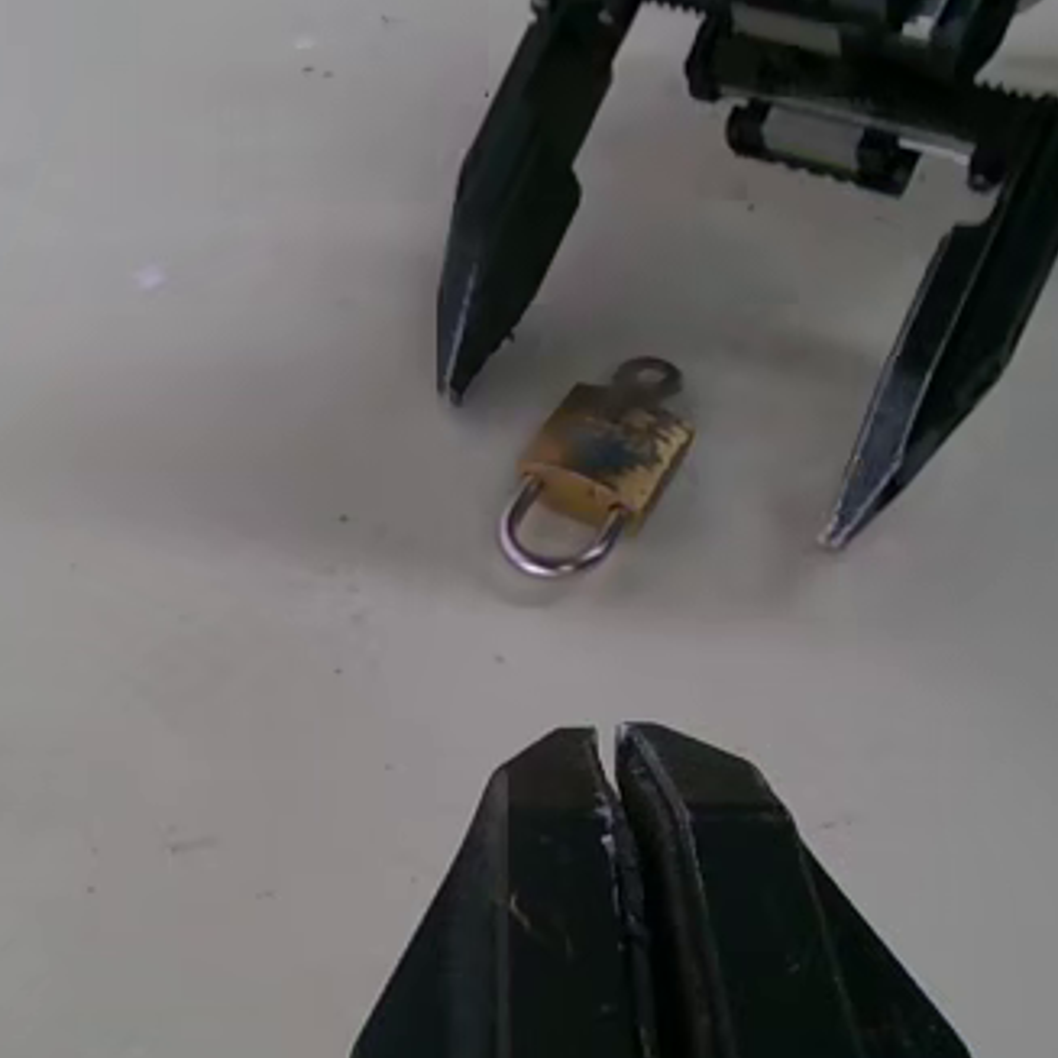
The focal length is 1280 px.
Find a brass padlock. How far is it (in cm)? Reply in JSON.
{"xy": [606, 454], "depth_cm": 22.2}
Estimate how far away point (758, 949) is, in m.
0.067
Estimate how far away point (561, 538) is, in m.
0.216
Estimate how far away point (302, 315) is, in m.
0.245
